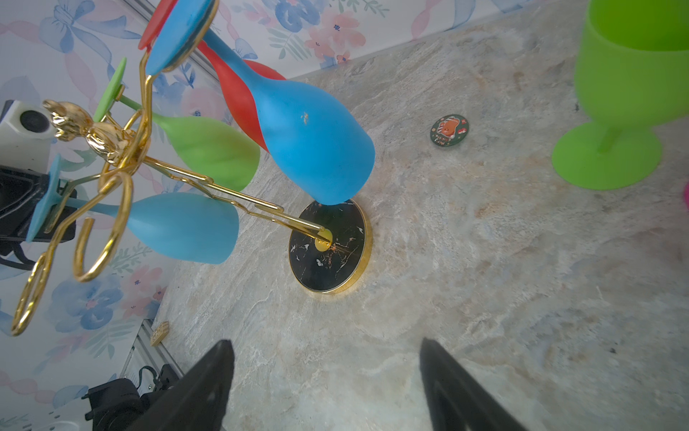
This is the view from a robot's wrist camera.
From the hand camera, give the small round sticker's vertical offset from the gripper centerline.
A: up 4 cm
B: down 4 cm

A

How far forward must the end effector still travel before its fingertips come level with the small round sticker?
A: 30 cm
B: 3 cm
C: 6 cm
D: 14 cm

A

